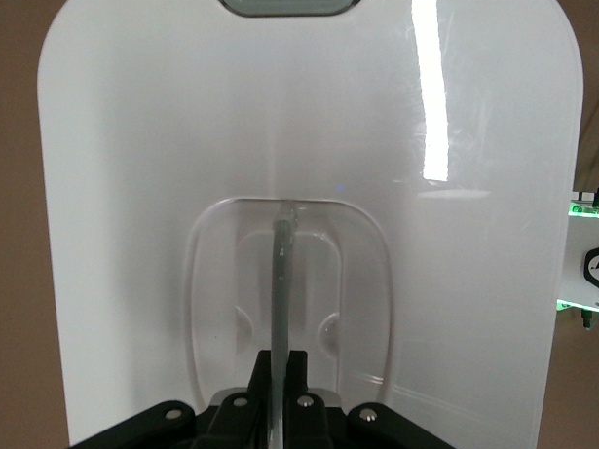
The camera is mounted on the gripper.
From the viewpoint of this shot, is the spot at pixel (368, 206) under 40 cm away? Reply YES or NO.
YES.
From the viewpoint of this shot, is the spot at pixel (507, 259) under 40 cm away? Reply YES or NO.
YES.
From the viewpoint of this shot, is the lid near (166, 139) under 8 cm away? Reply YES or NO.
NO.
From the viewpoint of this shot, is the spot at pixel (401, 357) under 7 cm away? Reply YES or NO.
NO.
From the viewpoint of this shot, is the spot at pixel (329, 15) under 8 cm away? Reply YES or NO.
NO.
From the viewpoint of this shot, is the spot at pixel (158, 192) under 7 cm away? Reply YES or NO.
NO.
